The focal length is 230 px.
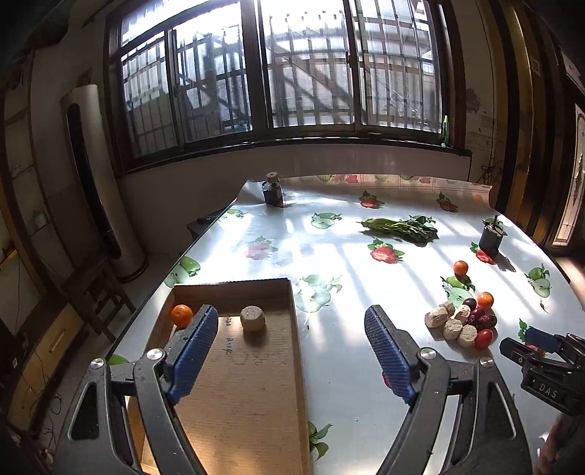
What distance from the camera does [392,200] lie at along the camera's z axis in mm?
626

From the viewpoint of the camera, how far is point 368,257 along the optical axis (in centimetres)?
41.7

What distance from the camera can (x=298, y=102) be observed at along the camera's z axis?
1185 millimetres

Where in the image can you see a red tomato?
(483, 338)

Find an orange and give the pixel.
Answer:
(485,300)

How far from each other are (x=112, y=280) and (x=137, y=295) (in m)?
0.306

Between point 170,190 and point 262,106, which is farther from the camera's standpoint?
point 170,190

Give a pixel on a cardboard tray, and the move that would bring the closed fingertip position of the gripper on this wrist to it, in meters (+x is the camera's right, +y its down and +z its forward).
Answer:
(293, 322), offset (0.002, 0.070, 0.168)

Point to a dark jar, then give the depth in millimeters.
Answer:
[273, 192], 650 millimeters

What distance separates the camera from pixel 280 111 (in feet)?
4.055

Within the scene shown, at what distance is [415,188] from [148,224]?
6.307 feet

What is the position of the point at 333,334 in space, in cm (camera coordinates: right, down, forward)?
(5.7, 12.0, 28.6)

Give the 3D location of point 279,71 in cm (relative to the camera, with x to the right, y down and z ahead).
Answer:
(-7.4, -107.9, 107.8)

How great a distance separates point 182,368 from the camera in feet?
0.230

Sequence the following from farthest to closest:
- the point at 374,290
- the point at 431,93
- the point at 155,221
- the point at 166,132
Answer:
the point at 155,221, the point at 166,132, the point at 431,93, the point at 374,290

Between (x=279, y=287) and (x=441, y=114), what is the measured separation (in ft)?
4.807

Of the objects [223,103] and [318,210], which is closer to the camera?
[318,210]

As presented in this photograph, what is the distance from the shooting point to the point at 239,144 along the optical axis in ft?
4.204

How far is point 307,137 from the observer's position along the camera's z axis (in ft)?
4.015

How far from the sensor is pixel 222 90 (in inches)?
46.36

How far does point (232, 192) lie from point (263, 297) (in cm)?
119.1

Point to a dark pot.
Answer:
[492, 239]

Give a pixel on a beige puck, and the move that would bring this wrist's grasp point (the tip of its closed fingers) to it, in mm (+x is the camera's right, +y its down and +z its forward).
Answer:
(252, 318), offset (-51, 61, 153)
